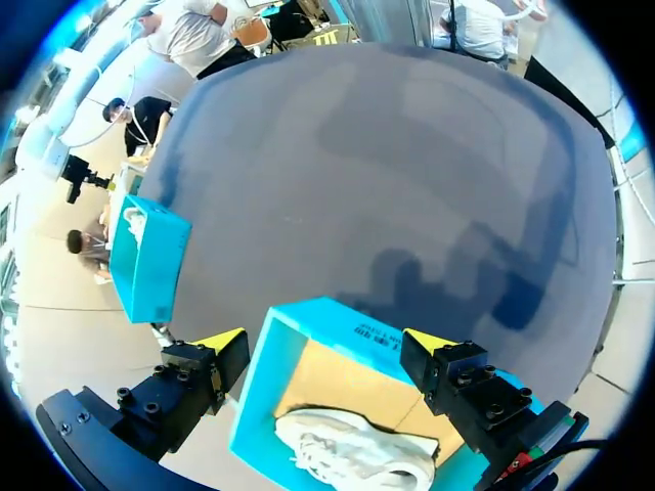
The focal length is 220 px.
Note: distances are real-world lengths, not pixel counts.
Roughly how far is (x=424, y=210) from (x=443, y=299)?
0.443 feet

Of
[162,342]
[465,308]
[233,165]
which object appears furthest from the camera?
[162,342]

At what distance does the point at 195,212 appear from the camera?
49.5cm

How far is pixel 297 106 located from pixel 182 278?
20.53 inches

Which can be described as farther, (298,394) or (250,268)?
(250,268)

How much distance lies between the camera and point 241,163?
0.452 m

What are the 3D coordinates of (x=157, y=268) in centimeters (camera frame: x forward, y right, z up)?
(42.8, -42.9, -4.6)

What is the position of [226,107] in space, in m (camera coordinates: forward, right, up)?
(0.529, -0.316, 0.456)

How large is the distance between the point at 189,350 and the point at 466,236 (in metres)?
0.337

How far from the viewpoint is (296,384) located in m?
0.333

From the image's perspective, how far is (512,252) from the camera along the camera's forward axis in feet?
0.781

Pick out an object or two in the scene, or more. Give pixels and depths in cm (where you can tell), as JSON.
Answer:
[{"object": "box wall", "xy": [257, 389], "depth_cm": 23.5}, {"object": "sneaker", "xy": [353, 450]}]

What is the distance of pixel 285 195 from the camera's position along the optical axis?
1.283 ft

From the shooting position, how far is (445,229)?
284mm

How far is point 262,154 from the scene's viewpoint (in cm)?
42.9

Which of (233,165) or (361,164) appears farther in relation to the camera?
(233,165)

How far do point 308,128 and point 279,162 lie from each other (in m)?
0.093

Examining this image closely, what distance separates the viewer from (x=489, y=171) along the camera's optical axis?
10.28 inches
